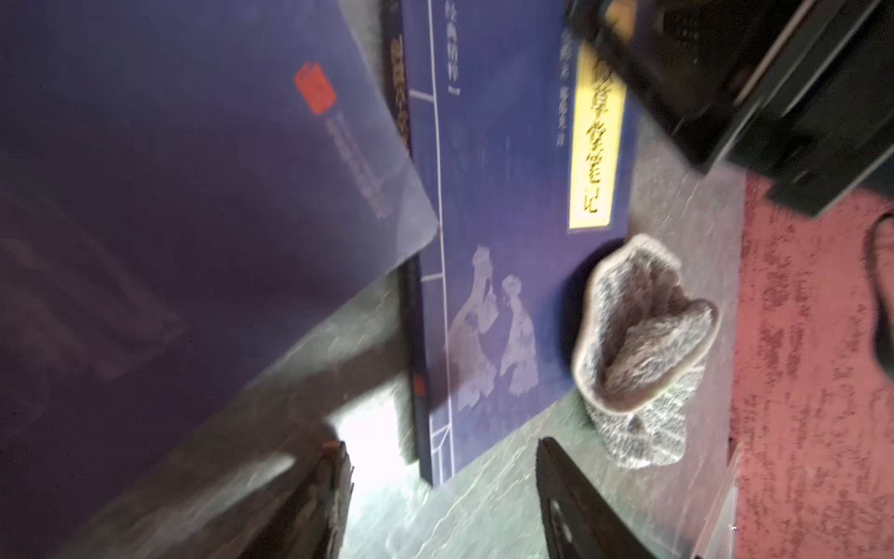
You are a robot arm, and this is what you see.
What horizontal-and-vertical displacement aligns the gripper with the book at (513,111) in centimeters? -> 2.7 cm right, then 8.7 cm up
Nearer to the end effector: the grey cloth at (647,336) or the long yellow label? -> The grey cloth
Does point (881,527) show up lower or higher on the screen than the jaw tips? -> Lower
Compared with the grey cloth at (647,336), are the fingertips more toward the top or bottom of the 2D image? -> Bottom
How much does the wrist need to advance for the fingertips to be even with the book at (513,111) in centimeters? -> 7.1 cm
